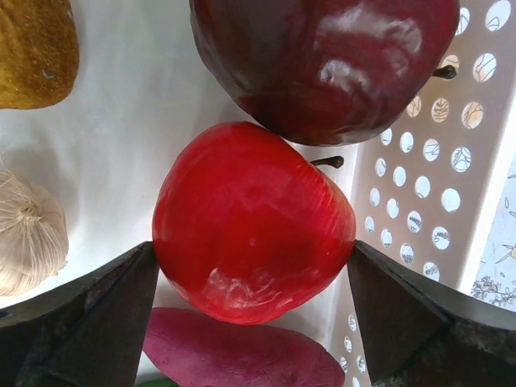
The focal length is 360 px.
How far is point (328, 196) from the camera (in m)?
0.12
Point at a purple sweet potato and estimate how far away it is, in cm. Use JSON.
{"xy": [231, 363], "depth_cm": 18.0}
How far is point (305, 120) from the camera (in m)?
0.11
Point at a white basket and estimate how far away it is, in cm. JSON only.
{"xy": [96, 146], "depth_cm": 16.8}
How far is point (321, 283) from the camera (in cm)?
12.6
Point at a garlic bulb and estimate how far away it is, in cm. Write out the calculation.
Position in the image: (2, 230)
Edges: (4, 171), (4, 295)
Size in the image = 295 - 171 = 124 px
Physical size ~ 5.1 cm
Distance from the camera = focal length * physical size / size in the image = 360 * 5.1 / 124 = 14.8 cm
